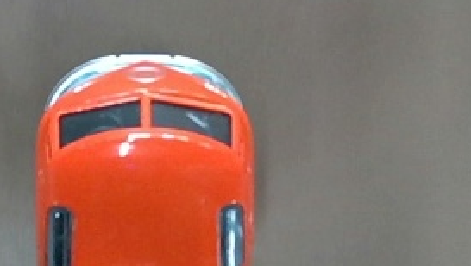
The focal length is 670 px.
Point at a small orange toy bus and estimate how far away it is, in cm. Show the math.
Pixel: (145, 145)
Endpoints: (38, 263), (249, 263)
Size in the image = 249 − 38 = 211 px
Physical size ≈ 4.2 cm
Distance = focal length × physical size ÷ size in the image = 670 × 4.2 ÷ 211 = 13.3 cm
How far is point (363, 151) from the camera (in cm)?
18.8
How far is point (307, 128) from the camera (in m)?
0.186
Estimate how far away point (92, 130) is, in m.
0.131
